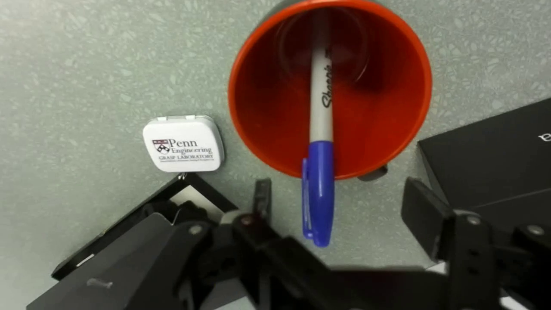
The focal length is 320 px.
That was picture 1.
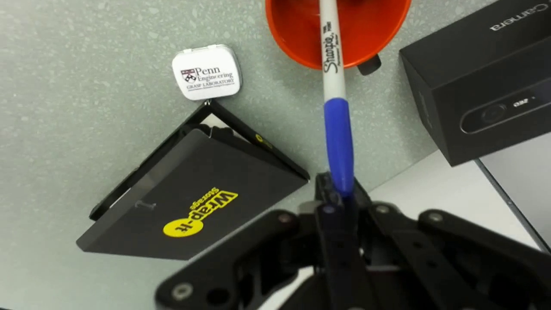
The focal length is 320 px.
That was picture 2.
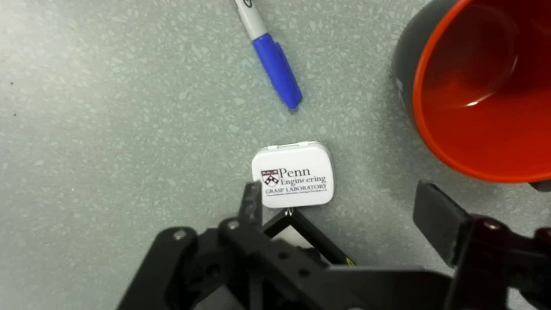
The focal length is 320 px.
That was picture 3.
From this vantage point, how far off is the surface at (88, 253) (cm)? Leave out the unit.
31.8
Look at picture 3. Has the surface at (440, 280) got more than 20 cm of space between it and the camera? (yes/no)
No.
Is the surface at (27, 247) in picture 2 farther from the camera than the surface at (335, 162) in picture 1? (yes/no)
Yes.
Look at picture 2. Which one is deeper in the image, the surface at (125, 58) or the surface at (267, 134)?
surface at (267, 134)
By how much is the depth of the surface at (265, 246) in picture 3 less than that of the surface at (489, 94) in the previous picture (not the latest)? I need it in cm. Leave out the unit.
15.1
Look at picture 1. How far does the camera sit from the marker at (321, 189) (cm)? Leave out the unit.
15.0
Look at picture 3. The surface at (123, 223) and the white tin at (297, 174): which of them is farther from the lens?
surface at (123, 223)
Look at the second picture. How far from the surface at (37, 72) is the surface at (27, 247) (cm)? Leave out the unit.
34.7
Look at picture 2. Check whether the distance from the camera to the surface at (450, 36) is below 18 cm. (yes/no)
No.
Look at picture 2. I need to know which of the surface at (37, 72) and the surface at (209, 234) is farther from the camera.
surface at (209, 234)
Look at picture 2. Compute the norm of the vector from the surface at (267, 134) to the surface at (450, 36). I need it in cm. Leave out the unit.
20.4
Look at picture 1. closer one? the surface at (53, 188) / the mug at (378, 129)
mug at (378, 129)
